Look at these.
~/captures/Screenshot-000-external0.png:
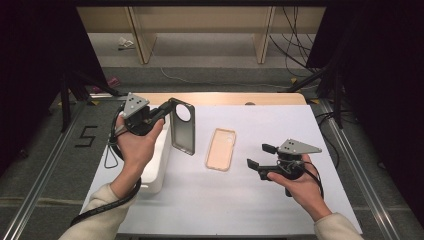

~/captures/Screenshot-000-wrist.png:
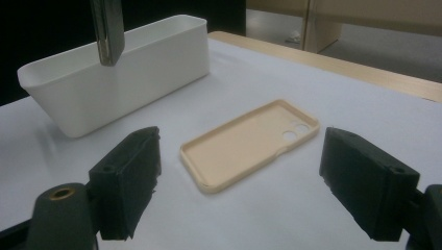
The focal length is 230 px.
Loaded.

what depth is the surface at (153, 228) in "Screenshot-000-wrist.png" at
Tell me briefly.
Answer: 215 millimetres or so.
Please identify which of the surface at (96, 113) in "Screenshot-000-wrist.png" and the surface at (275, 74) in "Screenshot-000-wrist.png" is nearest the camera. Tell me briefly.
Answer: The surface at (96, 113) in "Screenshot-000-wrist.png".
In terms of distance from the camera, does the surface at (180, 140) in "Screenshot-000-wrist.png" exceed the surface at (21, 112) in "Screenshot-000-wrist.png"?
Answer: no
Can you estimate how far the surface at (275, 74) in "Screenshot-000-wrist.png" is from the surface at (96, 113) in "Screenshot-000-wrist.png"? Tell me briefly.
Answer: Close to 299 millimetres.
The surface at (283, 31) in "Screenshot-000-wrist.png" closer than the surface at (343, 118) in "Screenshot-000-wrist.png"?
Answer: no
